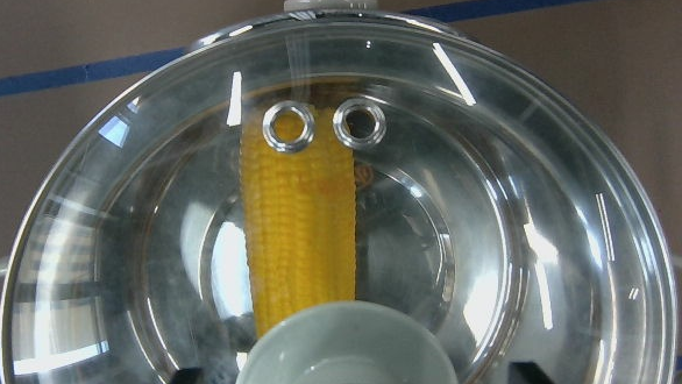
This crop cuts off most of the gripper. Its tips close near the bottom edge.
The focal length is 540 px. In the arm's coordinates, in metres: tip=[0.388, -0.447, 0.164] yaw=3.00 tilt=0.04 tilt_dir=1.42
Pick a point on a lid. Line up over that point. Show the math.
Lid: pixel (321, 156)
Where the gripper would land: (353, 378)
Gap right in the picture ≈ -0.007 m
Gap up in the picture ≈ 0.060 m
Picture right, in the arm's axes = (cos(yaw), sin(yaw)) = (cos(3.00), sin(3.00)) = (-0.990, 0.141)
Picture up, in the arm's axes = (-sin(yaw), cos(yaw)) = (-0.141, -0.990)
Move = gap right × picture right + gap up × picture up = -0.007 × (-0.990, 0.141) + 0.060 × (-0.141, -0.990) = (-0.002, -0.060) m
New position = tip + move = (0.388, -0.447) + (-0.002, -0.060) = (0.386, -0.507) m
Length of the move = √((-0.002)² + (-0.060)²) = 0.060 m
Lined up before the move (within 0.02 m)? 0.060 ≥ 0.02, so no
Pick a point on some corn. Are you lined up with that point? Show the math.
Corn: pixel (298, 194)
Where the gripper would land: (353, 378)
Gap right in the picture ≈ -0.017 m
Gap up in the picture ≈ 0.044 m
Picture right, in the arm's axes = (cos(yaw), sin(yaw)) = (cos(3.00), sin(3.00)) = (-0.990, 0.141)
Picture up, in the arm's axes = (-sin(yaw), cos(yaw)) = (-0.141, -0.990)
Move = gap right × picture right + gap up × picture up = -0.017 × (-0.990, 0.141) + 0.044 × (-0.141, -0.990) = (0.011, -0.046) m
New position = tip + move = (0.388, -0.447) + (0.011, -0.046) = (0.399, -0.493) m
Length of the move = √(0.011² + (-0.046)²) = 0.047 m
Lined up (within 0.02 m)? 0.047 ≥ 0.02, so no
